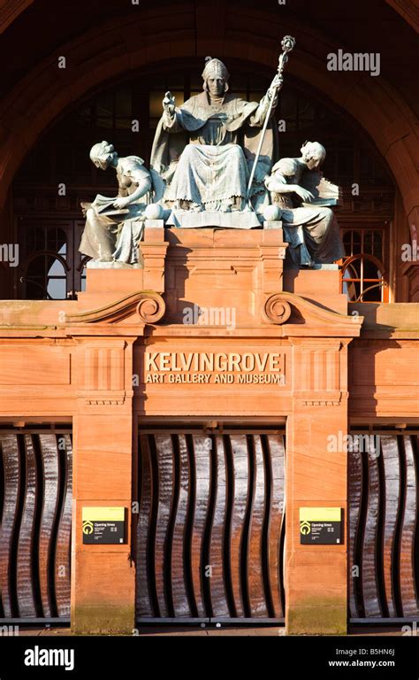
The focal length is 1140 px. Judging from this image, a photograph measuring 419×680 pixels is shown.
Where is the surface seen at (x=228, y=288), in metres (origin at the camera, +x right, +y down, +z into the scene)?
(0.28, -0.75, 16.66)

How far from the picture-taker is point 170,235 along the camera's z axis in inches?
659

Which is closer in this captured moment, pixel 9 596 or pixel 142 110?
pixel 9 596

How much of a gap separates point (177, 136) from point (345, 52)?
8.75 metres

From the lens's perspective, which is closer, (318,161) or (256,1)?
(318,161)

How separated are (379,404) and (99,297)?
4.40 m

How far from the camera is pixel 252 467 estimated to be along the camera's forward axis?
17562 mm

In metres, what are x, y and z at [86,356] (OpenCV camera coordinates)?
(-1.77, 0.23, 16.38)

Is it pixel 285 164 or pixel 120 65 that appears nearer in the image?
pixel 285 164

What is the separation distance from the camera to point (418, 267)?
25078 millimetres

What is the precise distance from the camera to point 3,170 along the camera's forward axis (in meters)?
25.3

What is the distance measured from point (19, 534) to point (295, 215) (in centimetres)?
647

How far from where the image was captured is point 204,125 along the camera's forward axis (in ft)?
59.8

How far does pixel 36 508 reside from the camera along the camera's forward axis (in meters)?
17.6

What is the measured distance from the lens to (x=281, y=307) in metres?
16.4

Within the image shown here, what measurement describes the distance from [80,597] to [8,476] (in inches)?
96.9

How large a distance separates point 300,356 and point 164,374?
1.97m

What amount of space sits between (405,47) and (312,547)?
12589 millimetres

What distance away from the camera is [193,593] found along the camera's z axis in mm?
17344

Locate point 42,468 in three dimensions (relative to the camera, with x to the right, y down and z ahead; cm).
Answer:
(-258, 199, 1766)

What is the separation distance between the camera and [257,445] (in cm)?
1747
